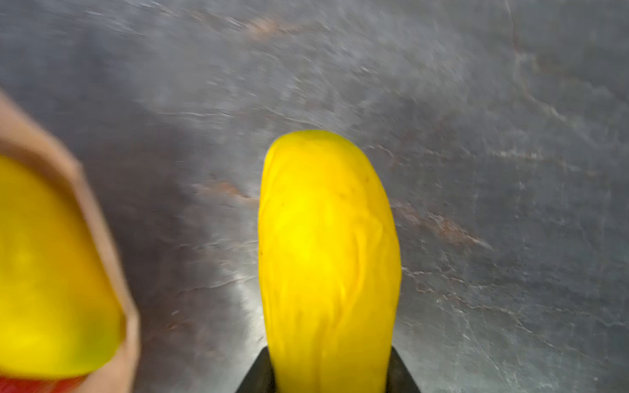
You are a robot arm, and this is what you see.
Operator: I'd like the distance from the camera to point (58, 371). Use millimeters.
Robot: Close to 121 mm.
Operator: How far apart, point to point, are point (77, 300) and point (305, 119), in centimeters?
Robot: Around 14 cm, point to point.
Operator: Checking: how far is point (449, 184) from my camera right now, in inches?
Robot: The camera is 6 in from point (449, 184).
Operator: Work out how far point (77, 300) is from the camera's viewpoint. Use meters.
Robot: Roughly 0.12 m.
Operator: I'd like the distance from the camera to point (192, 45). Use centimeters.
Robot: That's 20 cm.
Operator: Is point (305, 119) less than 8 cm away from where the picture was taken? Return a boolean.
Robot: False
